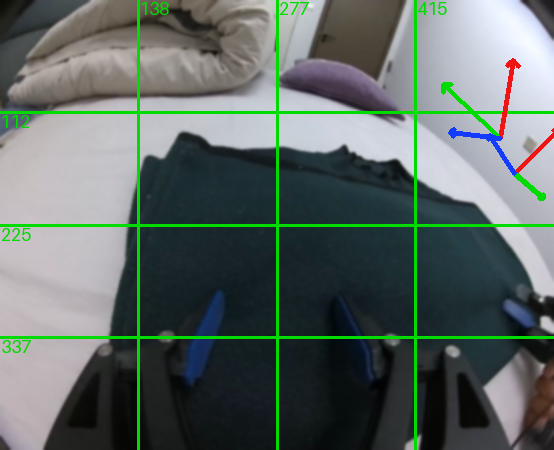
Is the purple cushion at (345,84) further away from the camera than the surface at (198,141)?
Yes.
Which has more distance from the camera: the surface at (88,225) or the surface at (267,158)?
The surface at (267,158).
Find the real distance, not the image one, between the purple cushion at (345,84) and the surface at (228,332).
69.5 cm.
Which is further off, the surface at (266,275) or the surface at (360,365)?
The surface at (266,275).
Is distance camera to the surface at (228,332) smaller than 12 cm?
Yes.
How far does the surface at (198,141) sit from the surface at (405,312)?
23.2 cm.
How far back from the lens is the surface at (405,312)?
12.3 cm.
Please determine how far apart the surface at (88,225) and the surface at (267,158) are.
16.4 cm.
